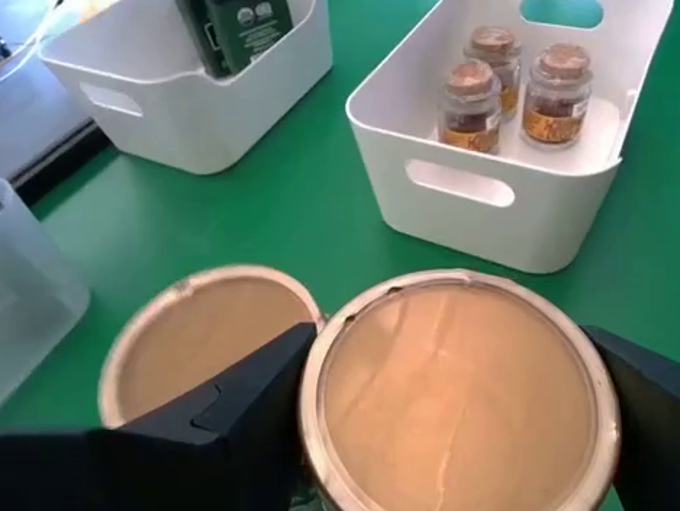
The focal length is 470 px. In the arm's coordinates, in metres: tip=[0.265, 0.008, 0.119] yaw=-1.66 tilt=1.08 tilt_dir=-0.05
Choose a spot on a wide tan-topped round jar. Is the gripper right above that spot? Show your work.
Wide tan-topped round jar: at (453, 379)
Spot straight below the gripper: (434, 348)
Offset right in the picture ≈ 0.003 m
Offset up in the picture ≈ -0.017 m
Picture right, in the arm's axes = (cos(yaw), sin(yaw)) = (cos(-1.66), sin(-1.66)) = (-0.089, -0.996)
Picture up, in the arm's axes = (-sin(yaw), cos(yaw)) = (0.996, -0.089)
Move = offset right · picture right + offset up · picture up = 0.003 · (-0.089, -0.996) + (-0.017) · (0.996, -0.089) = (-0.017, -0.001) m
New position = tip + move = (0.265, 0.008) + (-0.017, -0.001) = (0.248, 0.007) m
Length of the move = √((-0.017)² + (-0.001)²) = 0.017 m
Lined up (within 0.02 m)? 0.017 < 0.02, so yes
